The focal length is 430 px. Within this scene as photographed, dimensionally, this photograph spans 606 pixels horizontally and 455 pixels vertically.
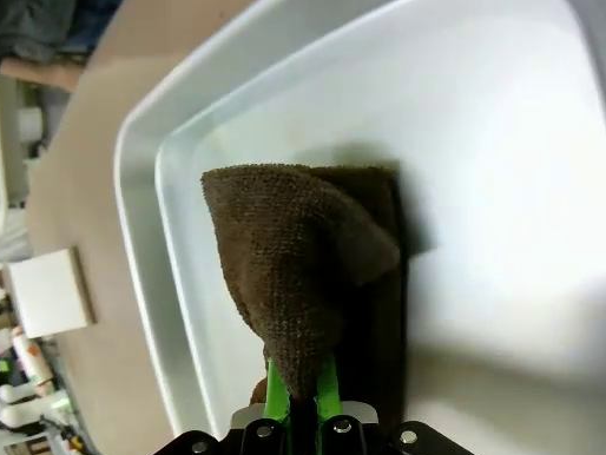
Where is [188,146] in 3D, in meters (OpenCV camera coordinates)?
(-0.069, -0.049, 0.251)

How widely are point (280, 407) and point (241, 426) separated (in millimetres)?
13

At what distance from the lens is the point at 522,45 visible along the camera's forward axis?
0.354 feet

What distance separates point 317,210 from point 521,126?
2.62 inches

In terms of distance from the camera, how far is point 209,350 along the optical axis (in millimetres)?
276

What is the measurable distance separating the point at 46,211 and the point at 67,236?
0.499ft

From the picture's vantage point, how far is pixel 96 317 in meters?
0.50

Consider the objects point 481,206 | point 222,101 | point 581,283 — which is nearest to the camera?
point 581,283

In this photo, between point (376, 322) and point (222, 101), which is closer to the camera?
point (376, 322)

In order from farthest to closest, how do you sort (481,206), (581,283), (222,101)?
(222,101)
(481,206)
(581,283)

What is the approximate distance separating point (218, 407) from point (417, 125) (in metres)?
0.24

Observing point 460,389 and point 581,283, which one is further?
point 460,389

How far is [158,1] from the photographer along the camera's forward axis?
25.8 cm

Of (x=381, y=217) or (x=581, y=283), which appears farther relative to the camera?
(x=381, y=217)

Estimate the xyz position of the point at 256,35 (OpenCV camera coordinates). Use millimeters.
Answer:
(-19, -81, 170)

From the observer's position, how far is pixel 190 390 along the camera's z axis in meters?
0.29

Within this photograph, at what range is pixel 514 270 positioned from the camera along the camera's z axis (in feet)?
0.40

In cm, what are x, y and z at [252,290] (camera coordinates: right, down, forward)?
(-1.5, 1.9, 13.0)

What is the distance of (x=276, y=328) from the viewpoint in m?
0.12

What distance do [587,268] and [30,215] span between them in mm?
973

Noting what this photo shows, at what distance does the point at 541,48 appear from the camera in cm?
10.4

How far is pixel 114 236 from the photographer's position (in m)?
0.38

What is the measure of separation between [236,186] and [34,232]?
2.792 ft
